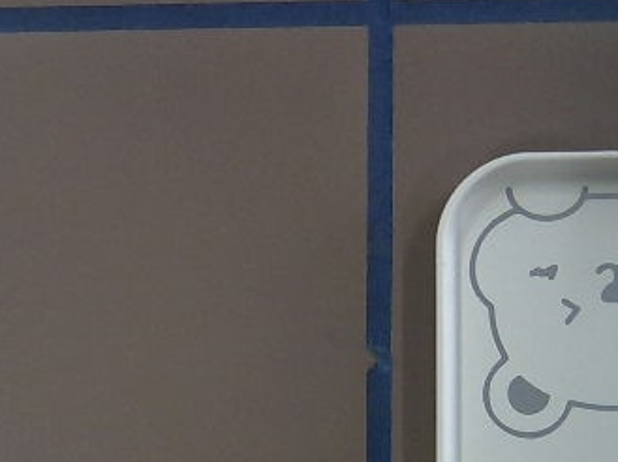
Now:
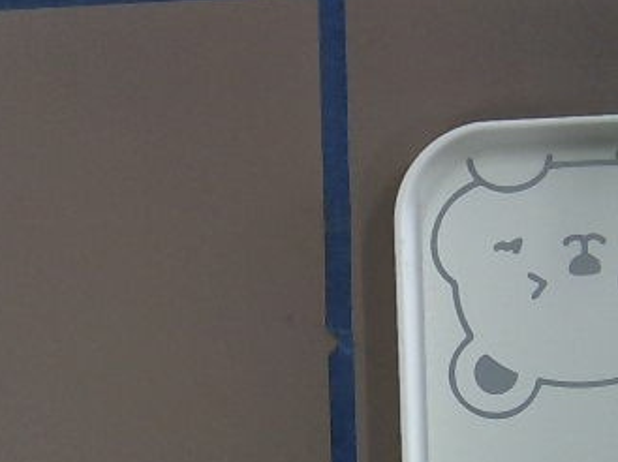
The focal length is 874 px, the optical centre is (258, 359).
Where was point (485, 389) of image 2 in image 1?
[518, 409]
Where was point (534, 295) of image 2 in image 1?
[567, 320]
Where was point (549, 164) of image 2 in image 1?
[584, 195]
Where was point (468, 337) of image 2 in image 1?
[503, 358]
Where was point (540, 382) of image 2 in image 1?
[570, 404]
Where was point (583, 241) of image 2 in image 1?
[615, 270]
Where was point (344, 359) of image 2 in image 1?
[382, 376]
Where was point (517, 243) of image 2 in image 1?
[552, 269]
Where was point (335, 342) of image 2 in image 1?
[374, 359]
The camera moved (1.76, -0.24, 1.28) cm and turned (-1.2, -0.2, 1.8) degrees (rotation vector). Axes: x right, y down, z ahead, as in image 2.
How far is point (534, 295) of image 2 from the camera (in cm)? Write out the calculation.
In image 1: (567, 320)
Lens distortion: small
With the camera's turn undone = (567, 320) rotated by (1.2, 0.2, -1.8) degrees = (569, 292)
Disparity in x = 569 - 534 = 35 px
Pixels from centre = 569 - 258 = 311 px
Depth = (focal length · move right - pixels from centre · move ahead) / disparity = (874 · 1.76 - 311 · 1.28) / 35 = (1538.24 - 398.08) / 35 = 1140.16 / 35 = 32.6 cm
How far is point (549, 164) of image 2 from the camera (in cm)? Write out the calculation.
In image 1: (584, 195)
Lens distortion: small
With the camera's turn undone = (584, 195) rotated by (1.2, 0.2, -1.8) degrees = (583, 165)
Disparity in x = 583 - 549 = 34 px
Pixels from centre = 583 - 258 = 325 px
Depth = (focal length · move right - pixels from centre · move ahead) / disparity = (874 · 1.76 - 325 · 1.28) / 34 = (1538.24 - 416) / 34 = 1122.24 / 34 = 33.0 cm
